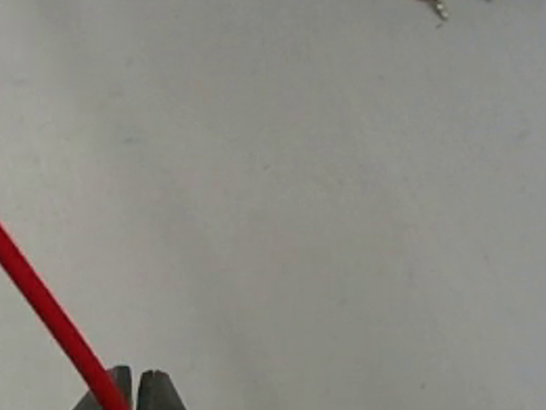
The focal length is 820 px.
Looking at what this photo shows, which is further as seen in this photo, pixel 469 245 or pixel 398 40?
pixel 398 40

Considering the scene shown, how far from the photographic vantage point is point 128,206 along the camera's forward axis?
0.335m

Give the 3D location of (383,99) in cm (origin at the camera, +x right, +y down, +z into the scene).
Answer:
(4.7, -4.5, 37.6)

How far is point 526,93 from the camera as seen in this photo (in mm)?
388

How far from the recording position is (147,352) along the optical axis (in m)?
0.307

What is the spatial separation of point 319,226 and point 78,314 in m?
0.104

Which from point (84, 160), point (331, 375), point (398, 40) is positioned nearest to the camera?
point (331, 375)

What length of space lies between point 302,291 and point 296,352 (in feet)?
0.084

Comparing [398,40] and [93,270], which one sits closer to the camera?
[93,270]

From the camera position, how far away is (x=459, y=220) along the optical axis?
353 millimetres

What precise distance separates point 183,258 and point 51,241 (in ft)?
0.175

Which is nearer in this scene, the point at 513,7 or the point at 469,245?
the point at 469,245

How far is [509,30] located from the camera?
1.324 ft

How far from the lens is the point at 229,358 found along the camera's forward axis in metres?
0.311

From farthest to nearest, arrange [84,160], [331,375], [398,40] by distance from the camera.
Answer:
[398,40] > [84,160] > [331,375]

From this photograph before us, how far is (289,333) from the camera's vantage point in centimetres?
31.9

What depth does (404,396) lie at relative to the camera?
314 millimetres

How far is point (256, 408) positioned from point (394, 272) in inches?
3.17

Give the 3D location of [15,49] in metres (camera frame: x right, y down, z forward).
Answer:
(-0.115, -0.069, 0.363)

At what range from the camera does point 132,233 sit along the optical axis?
12.95 inches

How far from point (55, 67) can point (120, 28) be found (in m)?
0.036

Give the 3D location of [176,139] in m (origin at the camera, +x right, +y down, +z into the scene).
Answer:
(-0.042, -0.028, 0.352)

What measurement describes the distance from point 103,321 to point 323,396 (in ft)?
0.291
